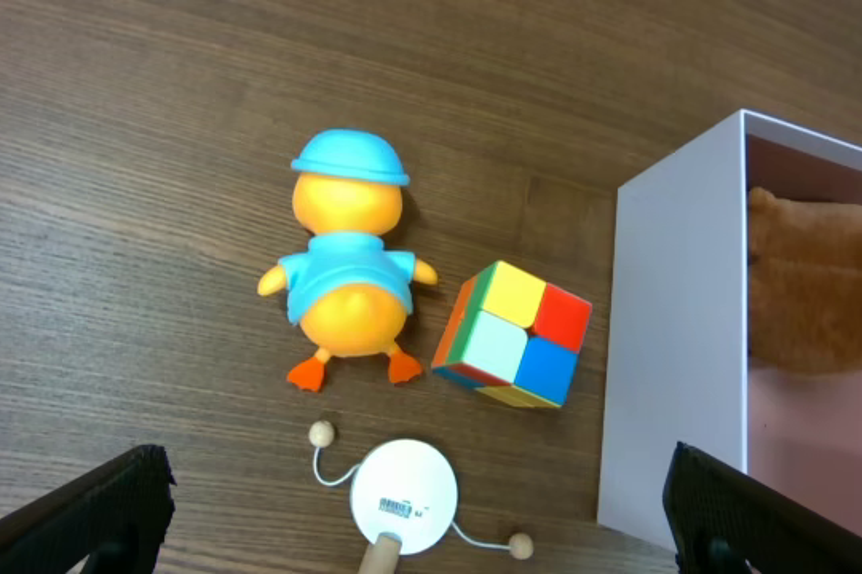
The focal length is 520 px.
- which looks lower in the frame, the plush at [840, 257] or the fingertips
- the fingertips
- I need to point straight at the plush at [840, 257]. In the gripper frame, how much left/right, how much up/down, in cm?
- right 20.8 cm / down 2.6 cm
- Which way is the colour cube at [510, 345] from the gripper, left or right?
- right
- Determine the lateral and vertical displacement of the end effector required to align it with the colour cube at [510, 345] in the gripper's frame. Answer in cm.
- right 3.9 cm / down 4.7 cm
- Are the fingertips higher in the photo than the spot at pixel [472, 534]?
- yes
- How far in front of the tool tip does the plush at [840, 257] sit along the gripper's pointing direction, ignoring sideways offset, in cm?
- 16.5 cm
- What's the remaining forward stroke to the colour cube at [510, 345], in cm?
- 11.7 cm
